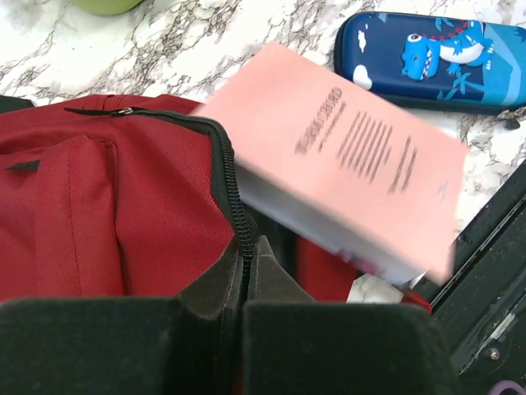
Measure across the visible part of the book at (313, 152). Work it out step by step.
Real size ~ 22.8 cm
Opposite edges: (210, 98), (454, 227)
Size in pixels = sqrt((454 - 210)**2 + (227 - 98)**2) = 276 px
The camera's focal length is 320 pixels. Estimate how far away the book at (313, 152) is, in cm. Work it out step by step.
Distance = focal length * real size / size in pixels = 320 * 22.8 / 276 = 26.4 cm
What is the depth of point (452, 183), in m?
0.287
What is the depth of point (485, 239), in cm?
37.1
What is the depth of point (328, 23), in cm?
38.3
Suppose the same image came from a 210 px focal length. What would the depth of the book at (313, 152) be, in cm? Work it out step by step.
Distance = focal length * real size / size in pixels = 210 * 22.8 / 276 = 17.3 cm
